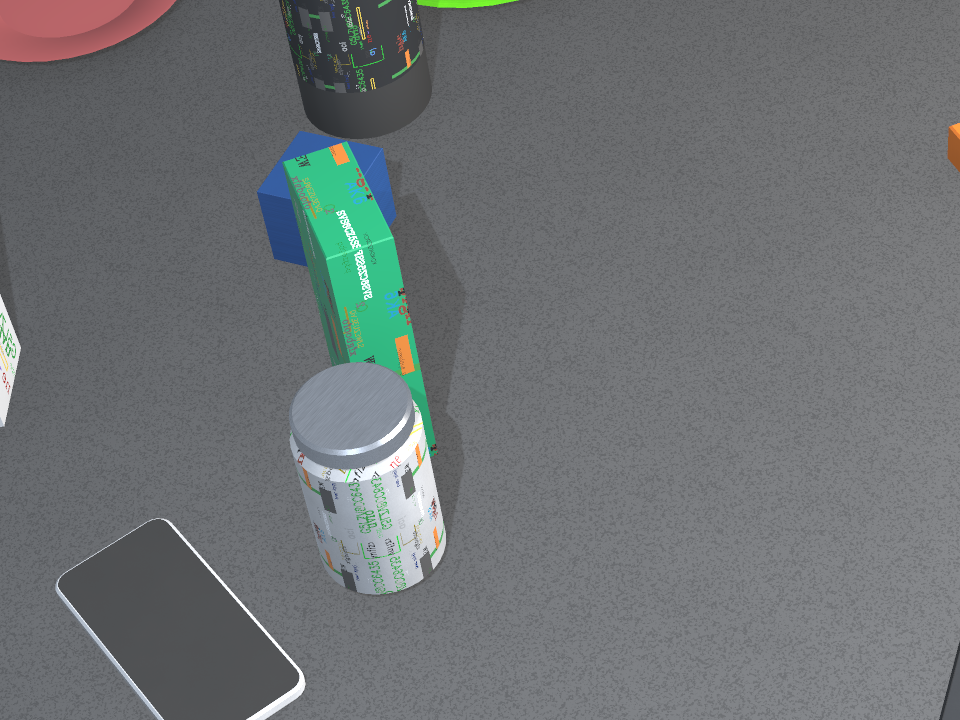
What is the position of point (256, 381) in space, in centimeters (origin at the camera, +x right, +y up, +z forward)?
(-13.5, -1.3, 136.8)

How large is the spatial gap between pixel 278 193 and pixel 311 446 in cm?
27.4

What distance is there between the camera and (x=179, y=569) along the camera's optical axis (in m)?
1.26

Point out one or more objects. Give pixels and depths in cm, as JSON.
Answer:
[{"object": "phone", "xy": [178, 630], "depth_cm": 123.6}, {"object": "jar", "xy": [367, 477], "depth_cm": 117.0}]

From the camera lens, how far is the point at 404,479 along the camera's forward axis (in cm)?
118.3

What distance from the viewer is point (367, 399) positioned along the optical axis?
118.1cm

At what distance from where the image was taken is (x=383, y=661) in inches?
47.84

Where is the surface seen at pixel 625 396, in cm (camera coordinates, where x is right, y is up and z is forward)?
(8.5, -2.1, 132.4)

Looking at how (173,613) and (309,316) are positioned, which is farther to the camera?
(309,316)

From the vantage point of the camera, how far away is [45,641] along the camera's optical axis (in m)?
1.25

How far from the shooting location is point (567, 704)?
118.2 centimetres

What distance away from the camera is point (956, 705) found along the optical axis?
1144 millimetres

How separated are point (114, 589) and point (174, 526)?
0.05 meters

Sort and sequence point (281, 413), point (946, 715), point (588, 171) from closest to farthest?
point (946, 715), point (281, 413), point (588, 171)

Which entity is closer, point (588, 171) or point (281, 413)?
point (281, 413)

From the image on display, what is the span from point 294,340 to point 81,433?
0.14 metres

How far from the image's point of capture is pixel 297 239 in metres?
1.41

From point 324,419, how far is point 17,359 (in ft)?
1.01
